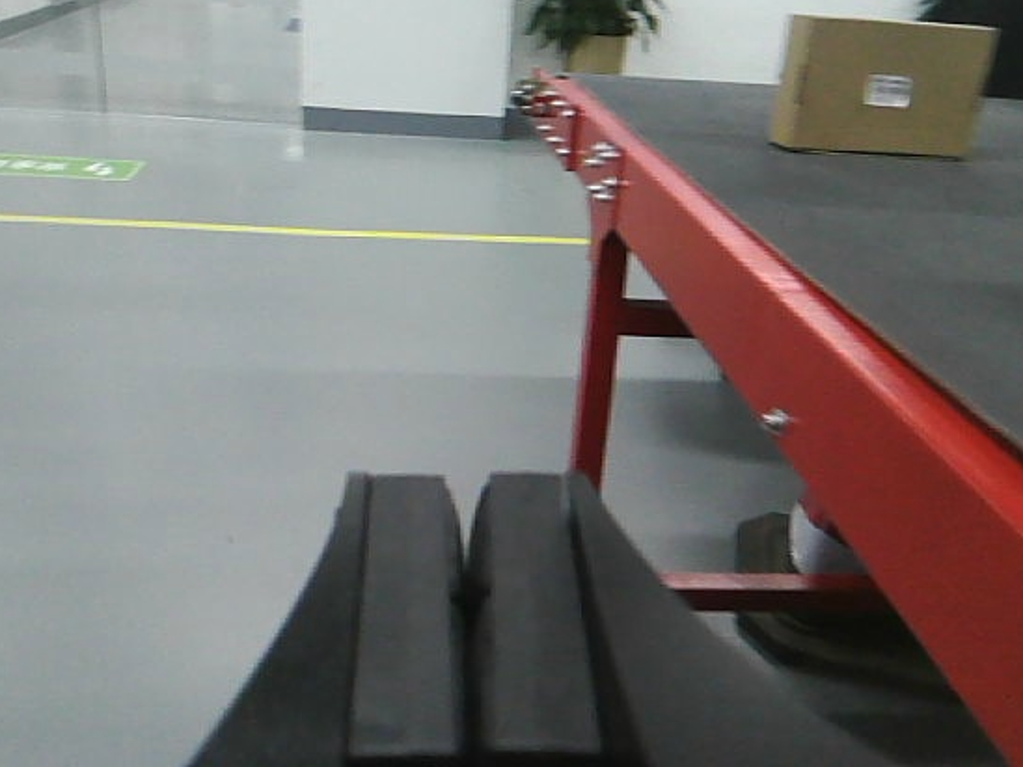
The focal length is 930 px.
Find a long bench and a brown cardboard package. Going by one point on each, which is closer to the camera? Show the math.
Long bench: pixel (746, 311), depth ≈ 71.2 cm
Brown cardboard package: pixel (880, 82), depth ≈ 99.5 cm
Compare the depths: 71.2 < 99.5
Closer: long bench
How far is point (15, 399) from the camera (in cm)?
188.2
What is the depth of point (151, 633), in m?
1.316
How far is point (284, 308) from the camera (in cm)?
238.7
